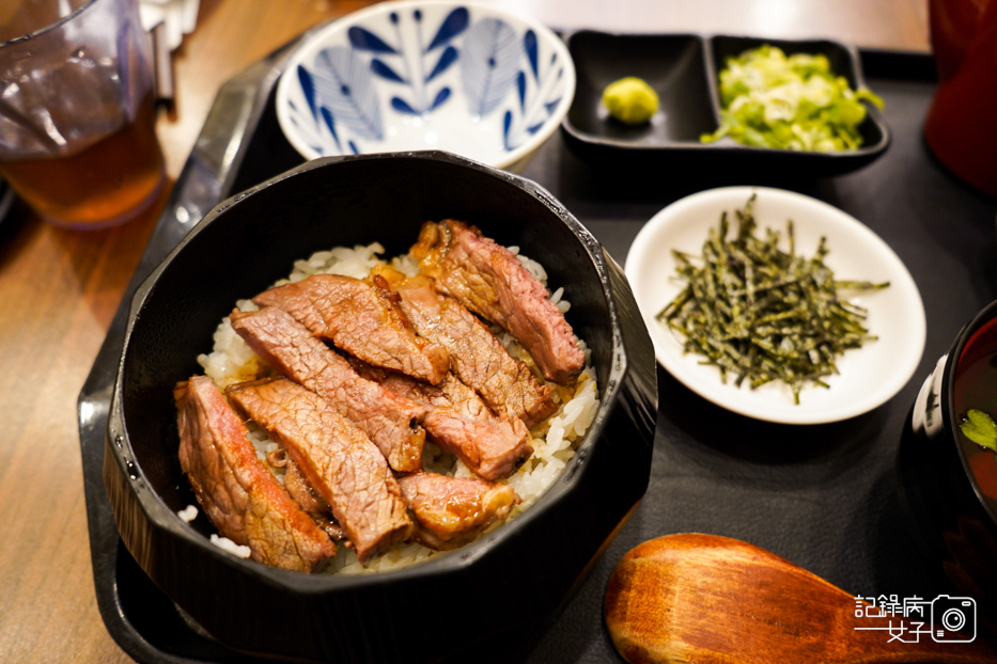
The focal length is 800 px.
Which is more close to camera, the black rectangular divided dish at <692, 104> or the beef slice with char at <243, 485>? the beef slice with char
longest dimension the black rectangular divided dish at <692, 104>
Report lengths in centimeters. 14.1 centimeters
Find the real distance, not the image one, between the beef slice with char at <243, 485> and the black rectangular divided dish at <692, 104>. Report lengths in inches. 10.3 inches
